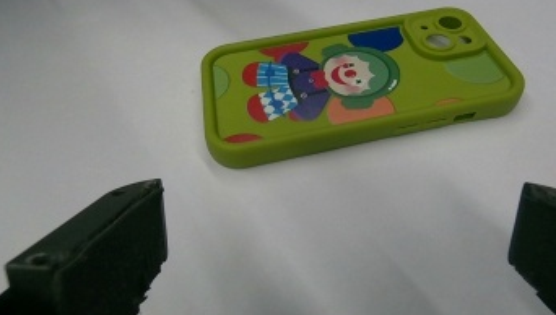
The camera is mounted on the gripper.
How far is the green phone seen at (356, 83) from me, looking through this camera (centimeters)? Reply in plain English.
In this image, the depth of the green phone seen at (356, 83) is roughly 16.9 cm.
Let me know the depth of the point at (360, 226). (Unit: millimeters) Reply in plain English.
Along the camera's viewing axis, the point at (360, 226) is 138 mm out.
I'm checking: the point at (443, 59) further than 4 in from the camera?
yes
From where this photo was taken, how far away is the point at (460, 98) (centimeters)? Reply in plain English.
In camera coordinates, the point at (460, 98) has a depth of 15.7 cm.
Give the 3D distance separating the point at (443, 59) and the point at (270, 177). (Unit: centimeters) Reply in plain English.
A straight line from the point at (443, 59) to the point at (270, 177) would be 10.5 cm long.
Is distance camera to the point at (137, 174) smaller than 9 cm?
no
